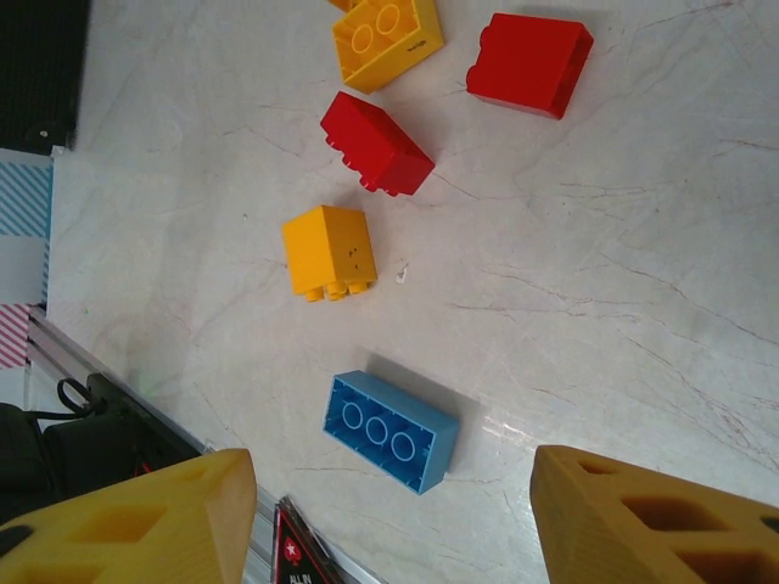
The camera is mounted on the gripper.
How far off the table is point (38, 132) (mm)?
Roughly 35 mm
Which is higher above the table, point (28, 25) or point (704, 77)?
Point (28, 25)
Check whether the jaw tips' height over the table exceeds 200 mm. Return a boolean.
False
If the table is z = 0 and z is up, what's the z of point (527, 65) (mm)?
Roughly 15 mm
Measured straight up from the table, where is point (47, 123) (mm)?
Roughly 28 mm
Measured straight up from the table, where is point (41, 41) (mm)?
Roughly 39 mm
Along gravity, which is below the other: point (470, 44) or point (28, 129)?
Point (470, 44)
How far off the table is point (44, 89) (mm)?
Roughly 33 mm
